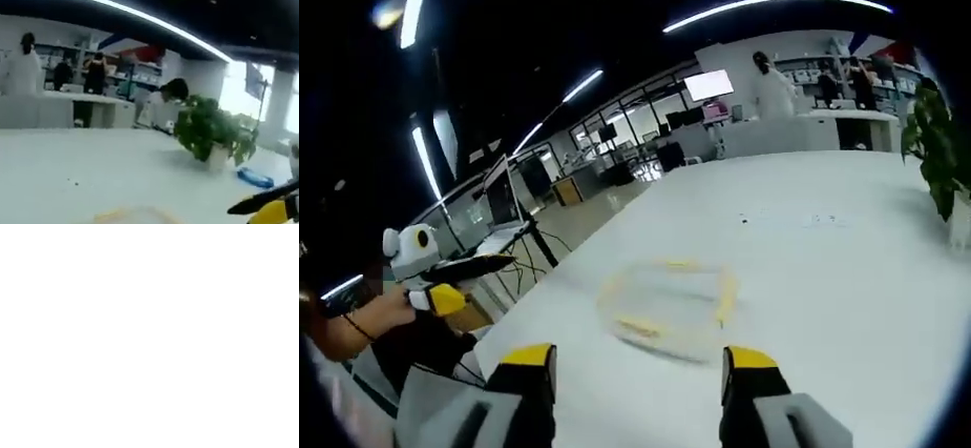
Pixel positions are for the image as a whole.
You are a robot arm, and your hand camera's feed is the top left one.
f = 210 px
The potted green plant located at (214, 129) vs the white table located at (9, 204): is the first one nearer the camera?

no

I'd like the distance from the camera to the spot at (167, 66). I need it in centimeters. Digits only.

638

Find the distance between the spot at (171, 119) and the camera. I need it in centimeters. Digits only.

156

